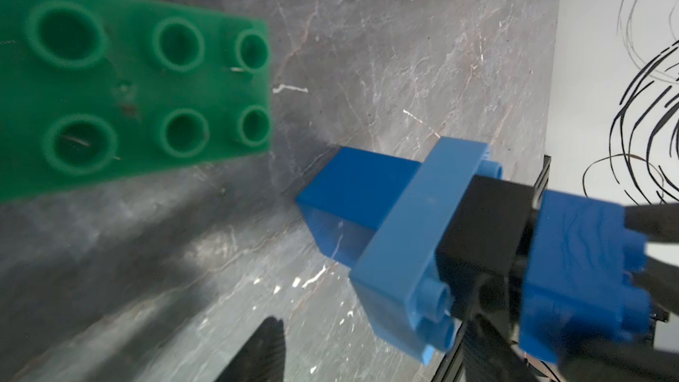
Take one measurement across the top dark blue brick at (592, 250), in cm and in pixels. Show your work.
True span ≈ 3.3 cm
Edge pixels: (581, 335), (599, 201)
Apparent span = √((599 - 581)² + (335 - 201)²) = 135 px
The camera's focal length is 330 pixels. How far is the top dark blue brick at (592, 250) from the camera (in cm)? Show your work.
Depth = focal length × true span / apparent span = 330 × 3.3 / 135 = 8.1 cm
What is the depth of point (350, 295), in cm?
16.1
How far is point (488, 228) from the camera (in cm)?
9.1
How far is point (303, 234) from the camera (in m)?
0.130
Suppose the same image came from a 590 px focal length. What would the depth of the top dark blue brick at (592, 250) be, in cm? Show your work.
Depth = focal length × true span / apparent span = 590 × 3.3 / 135 = 14.4 cm
